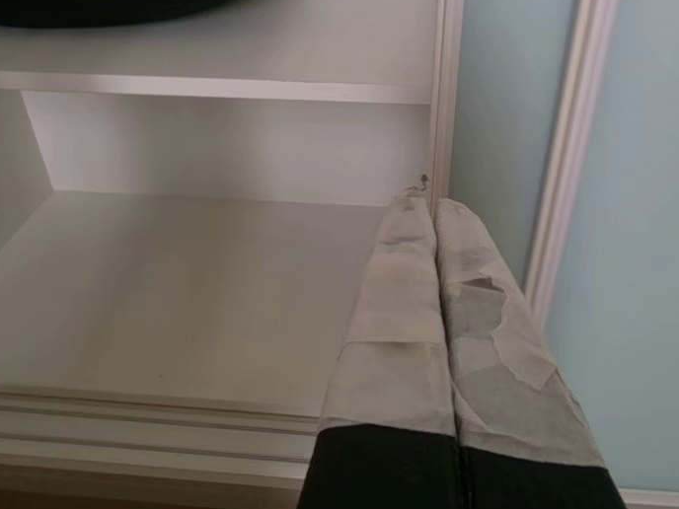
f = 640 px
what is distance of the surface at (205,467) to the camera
79.7 cm
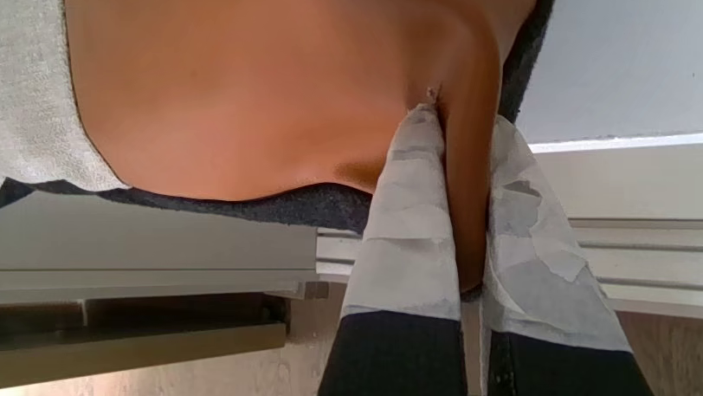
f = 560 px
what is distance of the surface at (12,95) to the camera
24.1 cm
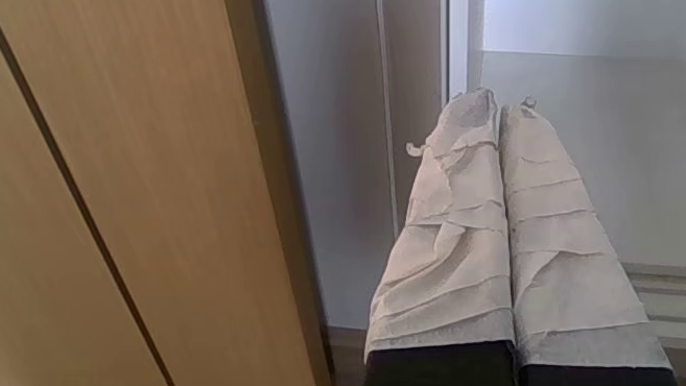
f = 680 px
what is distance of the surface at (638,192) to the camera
88.7 cm
